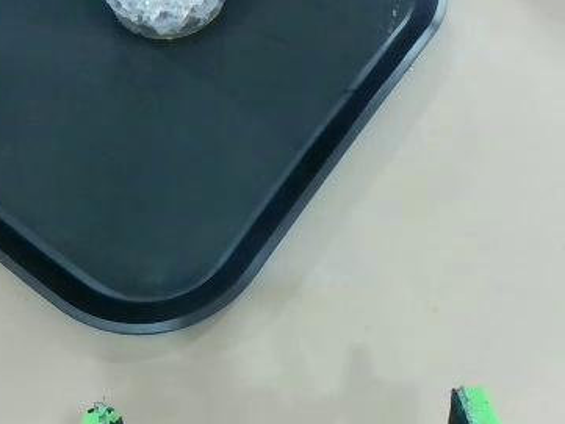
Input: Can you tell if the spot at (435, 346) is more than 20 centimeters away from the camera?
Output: Yes
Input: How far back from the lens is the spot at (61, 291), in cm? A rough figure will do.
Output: It's 23 centimeters away.
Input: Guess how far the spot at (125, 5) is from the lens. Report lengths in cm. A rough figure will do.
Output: The spot at (125, 5) sits about 24 centimeters away.
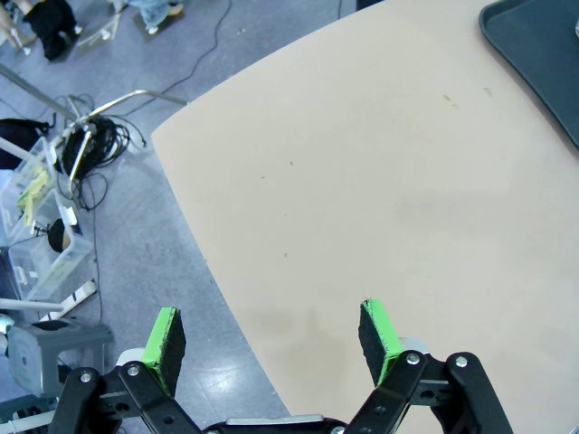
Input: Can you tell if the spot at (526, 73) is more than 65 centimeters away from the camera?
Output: No
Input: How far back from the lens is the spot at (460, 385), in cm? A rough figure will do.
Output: It's 8 centimeters away.
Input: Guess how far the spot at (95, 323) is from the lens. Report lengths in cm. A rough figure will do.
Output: The spot at (95, 323) sits about 141 centimeters away.
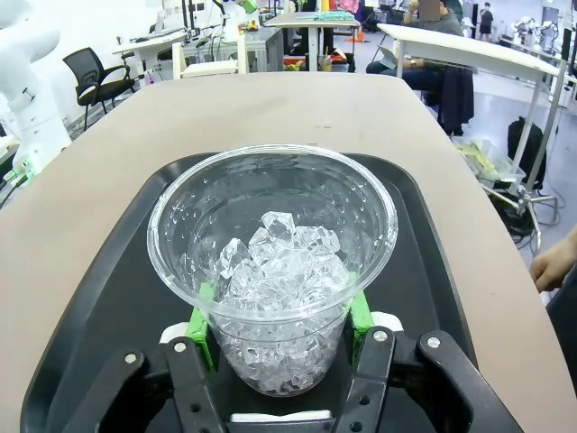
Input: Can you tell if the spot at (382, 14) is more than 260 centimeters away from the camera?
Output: Yes
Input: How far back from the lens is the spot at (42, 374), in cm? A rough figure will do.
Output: It's 14 centimeters away.
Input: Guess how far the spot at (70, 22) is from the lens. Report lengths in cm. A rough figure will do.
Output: The spot at (70, 22) sits about 214 centimeters away.
